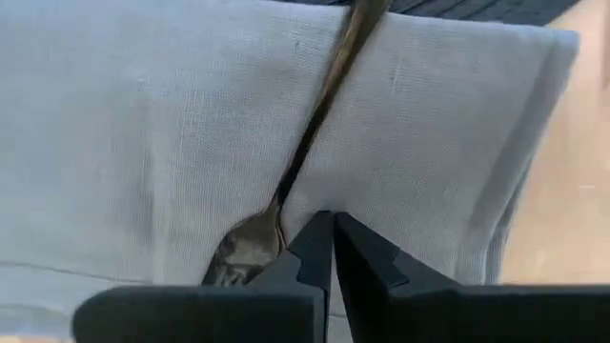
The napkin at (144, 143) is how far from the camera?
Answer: 0.110 m
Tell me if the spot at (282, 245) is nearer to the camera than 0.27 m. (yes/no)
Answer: Yes
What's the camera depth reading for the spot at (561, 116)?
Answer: 0.108 m
